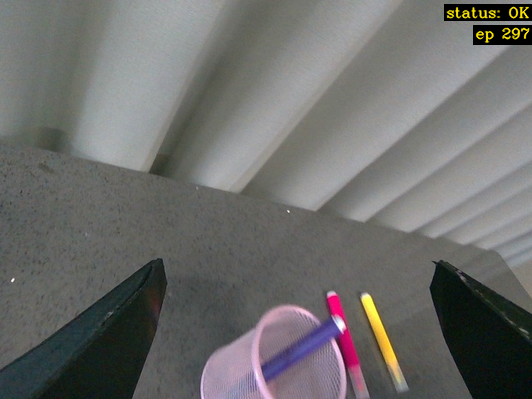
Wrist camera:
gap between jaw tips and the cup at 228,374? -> about 20.2 cm
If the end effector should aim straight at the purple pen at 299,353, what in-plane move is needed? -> right: 2.0 cm / down: 17.8 cm
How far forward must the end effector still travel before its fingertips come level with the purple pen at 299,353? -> about 10.0 cm
